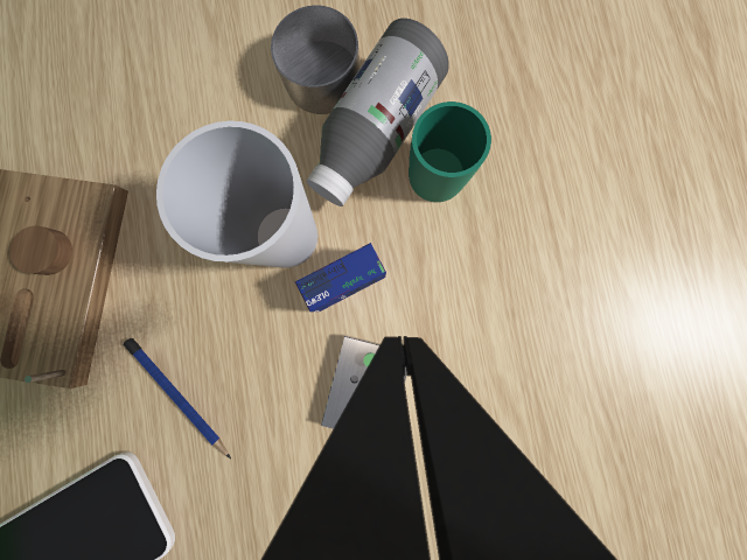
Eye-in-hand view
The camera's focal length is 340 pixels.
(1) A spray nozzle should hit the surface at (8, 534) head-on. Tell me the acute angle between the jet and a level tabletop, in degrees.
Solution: 90
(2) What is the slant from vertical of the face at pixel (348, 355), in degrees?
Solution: 90
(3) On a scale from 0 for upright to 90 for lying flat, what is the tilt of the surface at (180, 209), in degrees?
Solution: 6
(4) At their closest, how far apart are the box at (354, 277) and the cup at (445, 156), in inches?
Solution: 2
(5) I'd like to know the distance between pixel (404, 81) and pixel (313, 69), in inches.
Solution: 4
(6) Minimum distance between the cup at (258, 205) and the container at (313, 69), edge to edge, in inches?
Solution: 3
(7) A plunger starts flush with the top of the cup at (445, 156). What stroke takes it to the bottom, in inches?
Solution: 2
